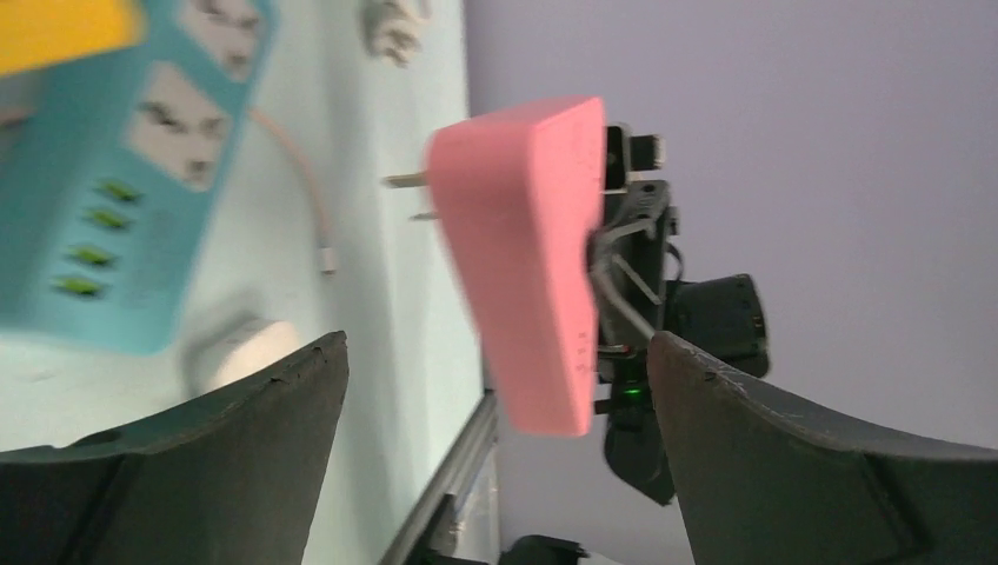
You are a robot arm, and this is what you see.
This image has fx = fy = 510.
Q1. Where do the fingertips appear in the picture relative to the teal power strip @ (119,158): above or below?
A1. below

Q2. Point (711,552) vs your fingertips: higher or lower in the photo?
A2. lower

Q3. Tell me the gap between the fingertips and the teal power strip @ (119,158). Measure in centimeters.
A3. 13.0

